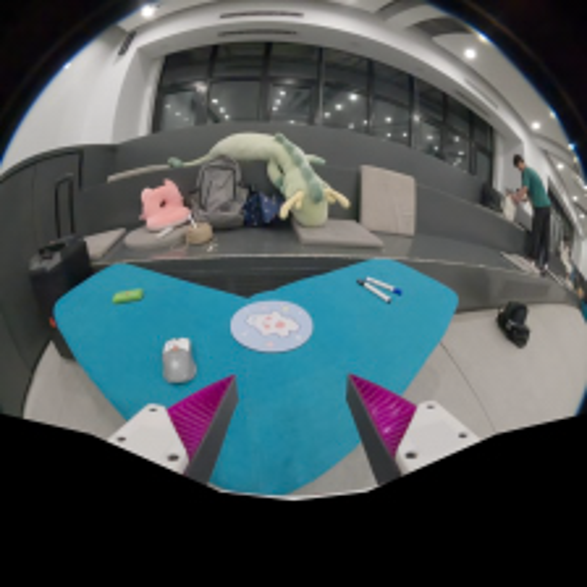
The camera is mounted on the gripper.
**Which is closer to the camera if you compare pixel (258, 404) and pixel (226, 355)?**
Pixel (258, 404).

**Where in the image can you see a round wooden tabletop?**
There isn't a round wooden tabletop in this view.

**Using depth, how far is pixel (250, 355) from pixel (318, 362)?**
0.147 m.

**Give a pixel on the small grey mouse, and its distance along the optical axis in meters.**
(179, 362), 0.393 m

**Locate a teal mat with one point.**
(263, 394)

